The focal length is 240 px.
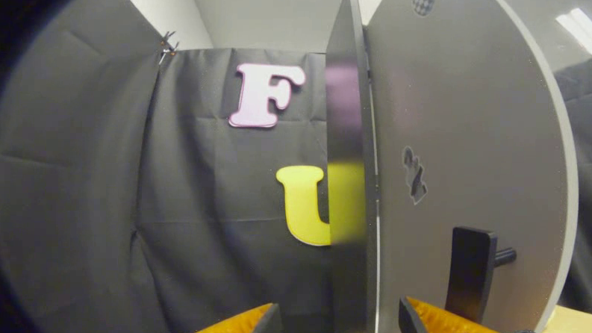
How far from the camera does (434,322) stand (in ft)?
0.257

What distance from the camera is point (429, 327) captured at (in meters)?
0.076

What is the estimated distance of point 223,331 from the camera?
8.7 centimetres

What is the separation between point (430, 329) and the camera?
2.90 inches

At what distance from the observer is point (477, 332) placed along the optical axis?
5.7 cm

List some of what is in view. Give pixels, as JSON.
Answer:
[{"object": "wooden table", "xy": [579, 327]}]
